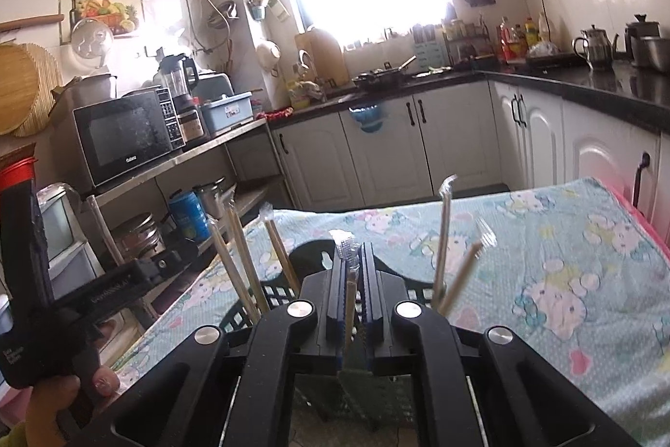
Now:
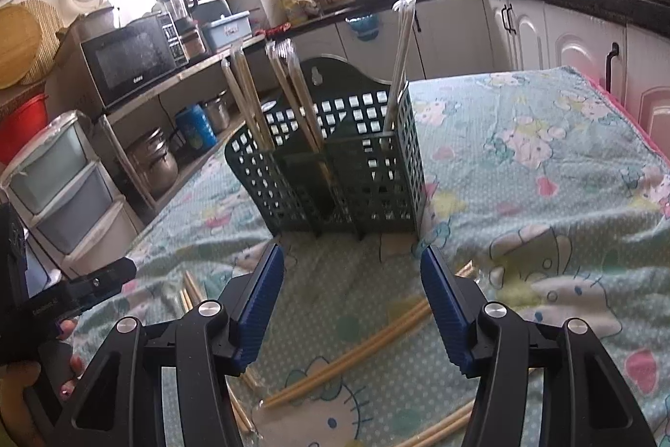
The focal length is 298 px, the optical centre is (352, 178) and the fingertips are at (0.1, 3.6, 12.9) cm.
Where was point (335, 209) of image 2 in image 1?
[346, 407]
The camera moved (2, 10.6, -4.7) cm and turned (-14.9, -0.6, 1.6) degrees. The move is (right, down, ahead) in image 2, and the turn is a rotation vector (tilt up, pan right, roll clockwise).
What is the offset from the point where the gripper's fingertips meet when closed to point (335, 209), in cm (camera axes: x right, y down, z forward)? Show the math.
Same point in image 1: (346, 407)
Lens distortion: too large to triangulate
Estimated depth ≈ 28.7 cm
Right of the camera = (x - centre x) * depth / focal length = (335 - 352) * 28.7 / 298 = -1.6 cm
Down from the camera = (y - centre y) * depth / focal length = (209 - 178) * 28.7 / 298 = 3.0 cm
From the fingertips = (right, down, depth) - fingertips = (-1.6, 3.0, 28.7) - (0.1, 3.6, 12.9) = (-1.7, -0.6, 15.8) cm
If I closed now, would that point be between the fingertips? no
